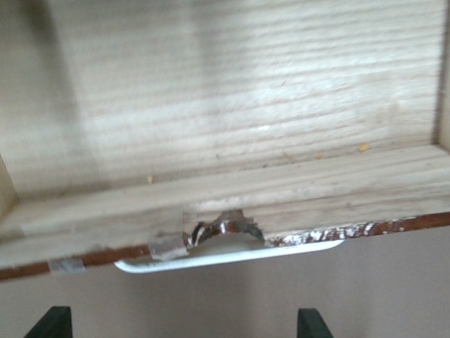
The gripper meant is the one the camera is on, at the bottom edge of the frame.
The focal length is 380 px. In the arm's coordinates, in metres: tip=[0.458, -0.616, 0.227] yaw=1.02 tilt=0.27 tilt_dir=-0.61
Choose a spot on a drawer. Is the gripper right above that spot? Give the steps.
Drawer: pixel (216, 70)
Where the gripper would land: (192, 255)
Gap right in the picture: about 0.016 m
Gap up in the picture: about 0.098 m
Picture right, in the arm's axes = (cos(yaw), sin(yaw)) = (cos(1.02), sin(1.02)) = (0.523, 0.852)
Picture up, in the arm's axes = (-sin(yaw), cos(yaw)) = (-0.852, 0.523)
Move = gap right * picture right + gap up * picture up = 0.016 * (0.523, 0.852) + 0.098 * (-0.852, 0.523) = (-0.075, 0.065) m
Target = tip + move = (0.458, -0.616) + (-0.075, 0.065) = (0.383, -0.551) m
Length of the move = sqrt((-0.075)^2 + 0.065^2) = 0.099 m
Lined up (within 0.02 m)? 0.099 >= 0.02, so no
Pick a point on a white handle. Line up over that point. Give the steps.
White handle: pixel (226, 255)
Where the gripper would land: (192, 255)
Gap right in the picture: about 0.021 m
Gap up in the picture: about -0.019 m
Picture right, in the arm's axes = (cos(yaw), sin(yaw)) = (cos(1.02), sin(1.02)) = (0.523, 0.852)
Picture up, in the arm's axes = (-sin(yaw), cos(yaw)) = (-0.852, 0.523)
Move = gap right * picture right + gap up * picture up = 0.021 * (0.523, 0.852) + (-0.019) * (-0.852, 0.523) = (0.027, 0.008) m
Target = tip + move = (0.458, -0.616) + (0.027, 0.008) = (0.485, -0.608) m
Length of the move = sqrt(0.027^2 + 0.008^2) = 0.028 m
Lined up before the move (within 0.02 m)? 0.028 >= 0.02, so no
